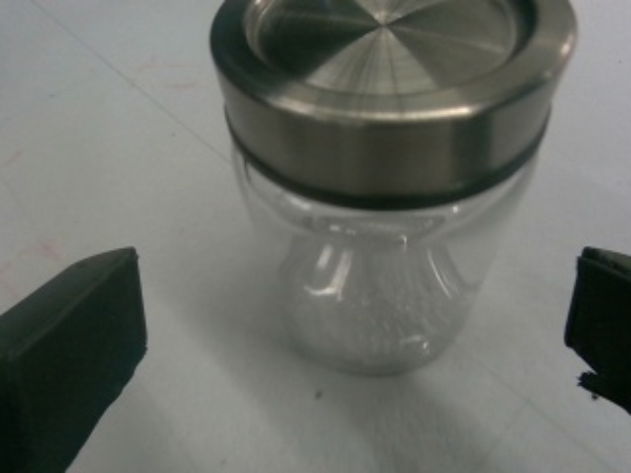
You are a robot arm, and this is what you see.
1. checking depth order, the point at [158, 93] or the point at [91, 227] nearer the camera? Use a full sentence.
Weighing the point at [158, 93] against the point at [91, 227] for camera distance, the nearer is the point at [91, 227].
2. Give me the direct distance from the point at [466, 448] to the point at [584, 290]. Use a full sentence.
The point at [466, 448] and the point at [584, 290] sit about 0.074 m from each other.
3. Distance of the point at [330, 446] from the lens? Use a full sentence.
The distance from the camera to the point at [330, 446] is 0.138 m.
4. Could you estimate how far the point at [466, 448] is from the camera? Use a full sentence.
The range from the camera to the point at [466, 448] is 0.134 m.
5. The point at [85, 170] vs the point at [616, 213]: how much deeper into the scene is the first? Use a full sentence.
From the viewpoint, the point at [85, 170] is farther than the point at [616, 213] by approximately 0.045 m.
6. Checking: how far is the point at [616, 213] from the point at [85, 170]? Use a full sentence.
The Euclidean distance from the point at [616, 213] to the point at [85, 170] measures 0.254 m.
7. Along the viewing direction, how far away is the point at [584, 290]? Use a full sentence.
The z-distance from the camera to the point at [584, 290] is 0.085 m.
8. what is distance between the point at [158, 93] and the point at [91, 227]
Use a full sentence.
A straight line from the point at [158, 93] to the point at [91, 227] would be 0.103 m long.
